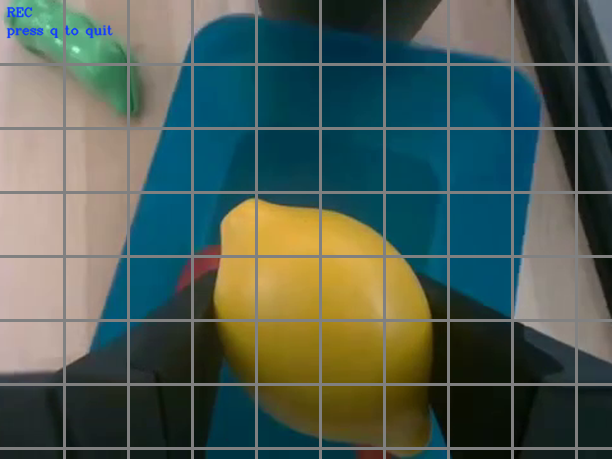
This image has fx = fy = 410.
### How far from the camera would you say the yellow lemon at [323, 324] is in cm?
8

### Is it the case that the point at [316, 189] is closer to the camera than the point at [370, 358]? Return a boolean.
false

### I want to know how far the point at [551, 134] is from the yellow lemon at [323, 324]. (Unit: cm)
20

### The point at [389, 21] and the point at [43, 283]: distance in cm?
20

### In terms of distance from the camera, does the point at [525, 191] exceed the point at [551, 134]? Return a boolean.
false

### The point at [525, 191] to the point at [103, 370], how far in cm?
15

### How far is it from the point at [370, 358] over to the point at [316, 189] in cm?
14

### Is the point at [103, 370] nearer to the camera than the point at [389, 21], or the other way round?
point at [103, 370]

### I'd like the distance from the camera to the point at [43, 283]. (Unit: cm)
20

